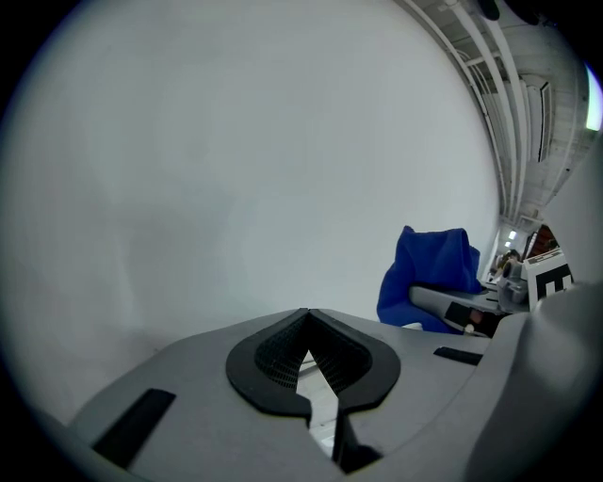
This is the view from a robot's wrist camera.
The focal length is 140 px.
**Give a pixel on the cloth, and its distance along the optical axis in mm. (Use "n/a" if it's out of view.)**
[429, 274], 119 mm

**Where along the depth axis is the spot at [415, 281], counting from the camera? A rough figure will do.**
135 mm.

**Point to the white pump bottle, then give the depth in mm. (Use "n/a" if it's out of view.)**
n/a

